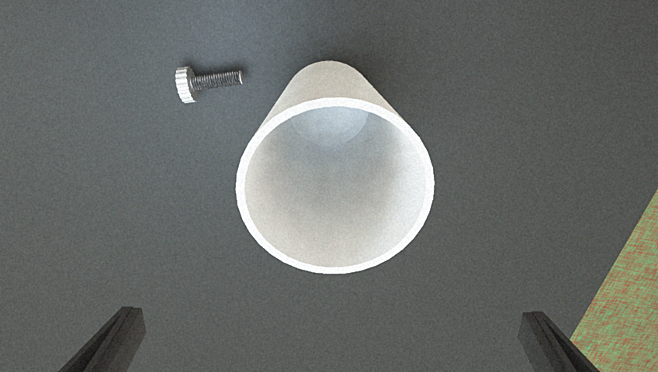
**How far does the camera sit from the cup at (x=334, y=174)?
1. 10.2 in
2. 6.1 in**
1.

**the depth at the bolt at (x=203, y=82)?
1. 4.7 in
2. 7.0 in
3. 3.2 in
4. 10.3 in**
4.

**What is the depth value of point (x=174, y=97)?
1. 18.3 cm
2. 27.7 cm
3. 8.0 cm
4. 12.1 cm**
2.

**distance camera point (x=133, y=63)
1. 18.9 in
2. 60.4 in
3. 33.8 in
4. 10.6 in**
4.

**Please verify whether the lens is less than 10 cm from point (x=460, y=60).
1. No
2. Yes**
1.

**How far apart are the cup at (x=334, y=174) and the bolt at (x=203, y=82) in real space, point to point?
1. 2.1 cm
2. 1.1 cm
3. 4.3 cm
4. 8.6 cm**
4.

